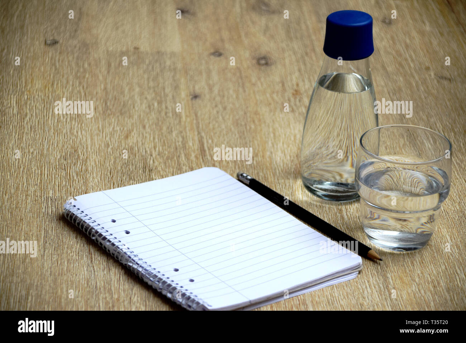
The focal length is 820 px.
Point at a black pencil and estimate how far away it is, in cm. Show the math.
Pixel: (308, 218)
Endpoints: (237, 175), (380, 260)
Apparent size = sqrt((380 - 237)**2 + (260 - 175)**2) = 166 px
Physical size ~ 15.3 cm
Depth = focal length * physical size / apparent size = 820 * 15.3 / 166 = 75.6 cm
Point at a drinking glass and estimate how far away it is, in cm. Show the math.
Pixel: (402, 184)
Endpoints: (396, 251), (407, 125)
Apparent size = sqrt((407 - 396)**2 + (251 - 125)**2) = 126 px
Physical size ~ 11.0 cm
Depth = focal length * physical size / apparent size = 820 * 11.0 / 126 = 71.6 cm
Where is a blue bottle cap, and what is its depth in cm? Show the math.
Pixel: (348, 35)
Endpoints: (337, 58), (360, 11)
Apparent size = sqrt((360 - 337)**2 + (58 - 11)**2) = 52 px
Physical size ~ 4.7 cm
Depth = focal length * physical size / apparent size = 820 * 4.7 / 52 = 74.1 cm
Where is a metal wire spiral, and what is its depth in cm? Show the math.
Pixel: (132, 259)
Endpoints: (63, 207), (204, 309)
Apparent size = sqrt((204 - 63)**2 + (309 - 207)**2) = 174 px
Physical size ~ 14.6 cm
Depth = focal length * physical size / apparent size = 820 * 14.6 / 174 = 68.8 cm
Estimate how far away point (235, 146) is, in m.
0.878
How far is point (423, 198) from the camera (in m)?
0.691
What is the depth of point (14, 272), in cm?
68.6
